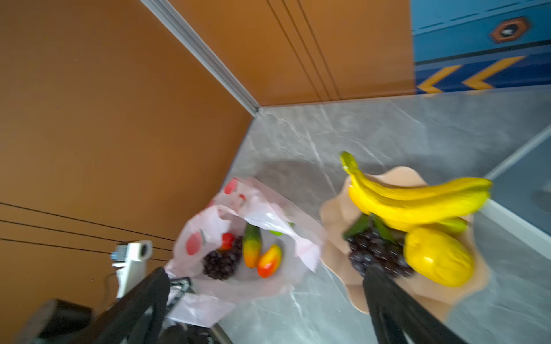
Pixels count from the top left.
How much farther forward along the gripper's axis is the mango than the fingertips? A rough figure will do. around 0.28 m
